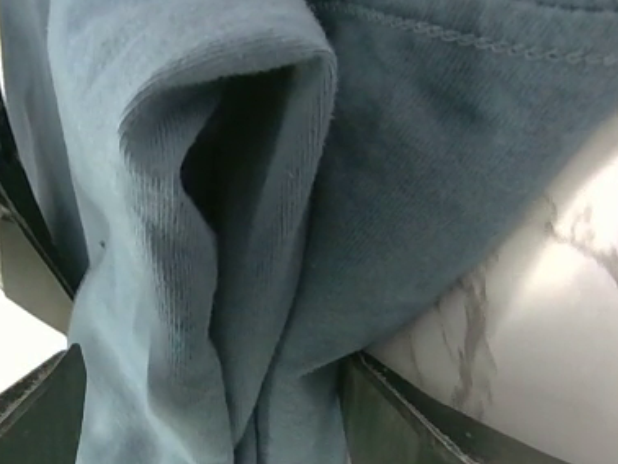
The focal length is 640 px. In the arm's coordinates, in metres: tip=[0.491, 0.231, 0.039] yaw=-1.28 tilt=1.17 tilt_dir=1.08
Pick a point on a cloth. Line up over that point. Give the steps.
Cloth: at (291, 98)
Going straight down, the gripper lands at: (309, 347)
Gap right in the picture ≈ 0.045 m, ignoring height (the point only appears left of the landing spot because of the viewpoint)
Gap up in the picture ≈ 0.055 m
Picture right, in the arm's axes = (cos(yaw), sin(yaw)) = (cos(-1.28), sin(-1.28)) = (0.287, -0.958)
Picture up, in the arm's axes = (-sin(yaw), cos(yaw)) = (0.958, 0.287)
Move = gap right × picture right + gap up × picture up = 0.045 × (0.287, -0.958) + 0.055 × (0.958, 0.287) = (0.066, -0.027) m
Goal = tip + move = (0.491, 0.231) + (0.066, -0.027) = (0.557, 0.204) m
Length of the move = √(0.066² + (-0.027)²) = 0.071 m
Lined up before the move (within 0.02 m)? 0.071 ≥ 0.02, so no
